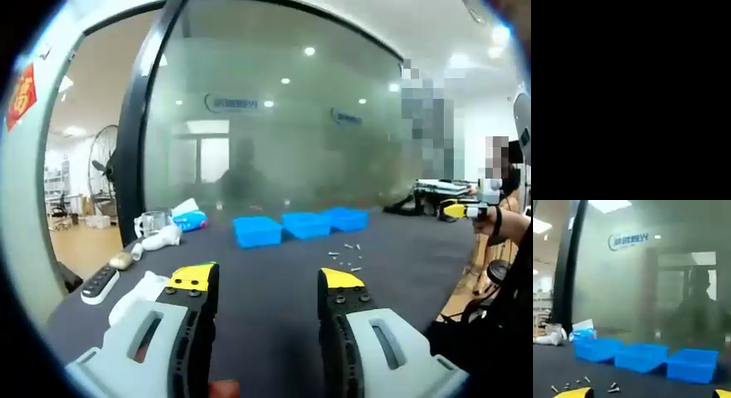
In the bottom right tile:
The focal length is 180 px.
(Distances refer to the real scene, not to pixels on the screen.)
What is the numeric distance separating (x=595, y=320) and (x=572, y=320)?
0.656 ft

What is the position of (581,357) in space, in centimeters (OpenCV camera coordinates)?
(-17.6, 19.7, 56.8)

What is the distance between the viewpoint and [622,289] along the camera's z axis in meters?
0.871

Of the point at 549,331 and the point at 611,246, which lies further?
the point at 611,246

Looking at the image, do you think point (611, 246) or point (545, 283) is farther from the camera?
point (545, 283)

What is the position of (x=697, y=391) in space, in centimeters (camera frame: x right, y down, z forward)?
(13.4, 19.6, 31.9)

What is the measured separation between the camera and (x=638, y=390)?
0.343 metres

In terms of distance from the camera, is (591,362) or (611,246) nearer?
(591,362)

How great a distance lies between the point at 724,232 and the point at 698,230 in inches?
4.64

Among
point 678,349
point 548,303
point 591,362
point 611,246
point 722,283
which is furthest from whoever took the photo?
point 548,303

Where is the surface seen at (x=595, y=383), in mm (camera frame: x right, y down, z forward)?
(-89, 190, 367)

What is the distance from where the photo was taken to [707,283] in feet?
2.158

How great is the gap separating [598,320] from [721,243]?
2.338ft

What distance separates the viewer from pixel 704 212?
2.226ft

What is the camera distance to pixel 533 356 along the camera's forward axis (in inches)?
20.40

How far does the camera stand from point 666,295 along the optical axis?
0.749 meters

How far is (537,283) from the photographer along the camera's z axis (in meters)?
1.519

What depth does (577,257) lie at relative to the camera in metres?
1.078

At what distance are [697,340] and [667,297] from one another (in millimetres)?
221

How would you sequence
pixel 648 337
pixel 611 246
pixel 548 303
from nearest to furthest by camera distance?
pixel 648 337 < pixel 611 246 < pixel 548 303

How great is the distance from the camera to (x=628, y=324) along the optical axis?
0.838 meters

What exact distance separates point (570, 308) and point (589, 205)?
71.3cm

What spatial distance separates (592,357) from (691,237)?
0.618 m
